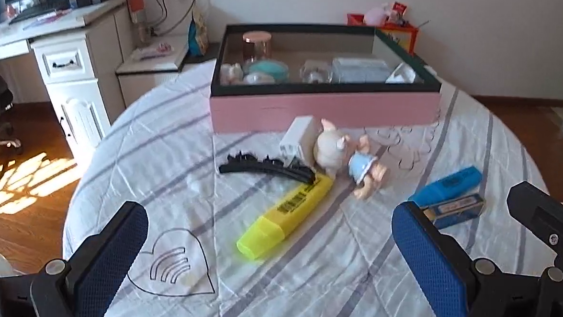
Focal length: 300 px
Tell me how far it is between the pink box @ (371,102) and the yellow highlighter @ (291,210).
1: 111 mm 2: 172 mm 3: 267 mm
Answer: 2
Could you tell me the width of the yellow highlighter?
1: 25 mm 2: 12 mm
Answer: 1
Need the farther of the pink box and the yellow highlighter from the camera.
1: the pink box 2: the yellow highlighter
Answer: 1
